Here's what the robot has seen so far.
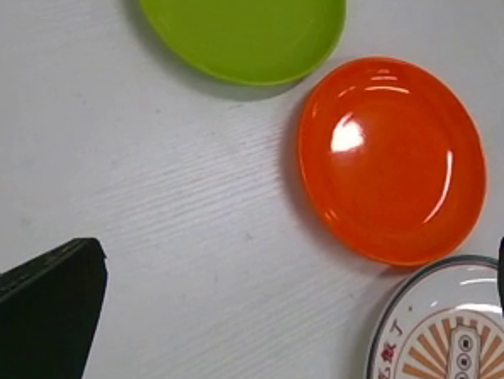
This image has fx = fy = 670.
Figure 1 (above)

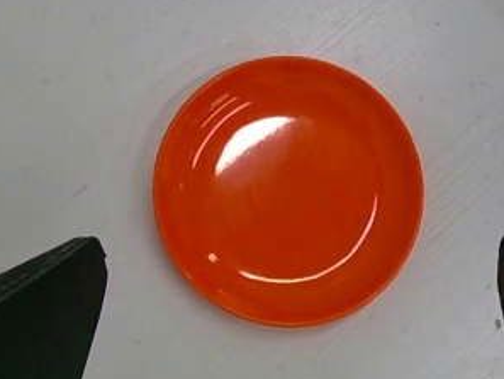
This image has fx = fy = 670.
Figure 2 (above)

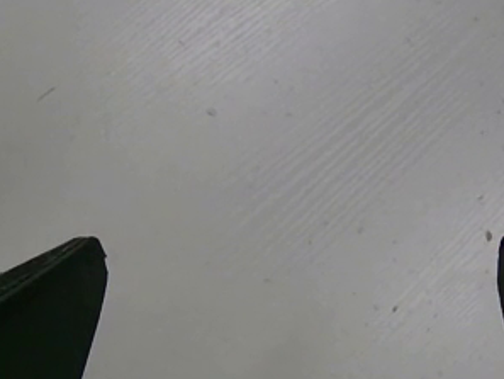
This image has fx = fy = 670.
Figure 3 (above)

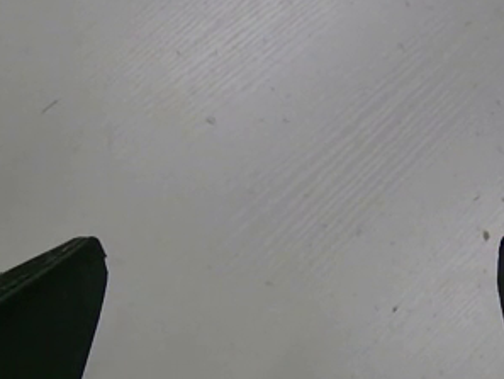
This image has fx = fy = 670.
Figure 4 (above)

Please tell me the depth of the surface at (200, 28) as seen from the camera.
362 mm.
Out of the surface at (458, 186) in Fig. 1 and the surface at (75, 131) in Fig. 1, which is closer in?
The surface at (75, 131) in Fig. 1 is the nearer one.
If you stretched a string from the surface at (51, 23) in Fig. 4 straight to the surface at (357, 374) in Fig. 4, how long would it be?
About 249 mm apart.
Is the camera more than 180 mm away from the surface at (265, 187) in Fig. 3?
yep
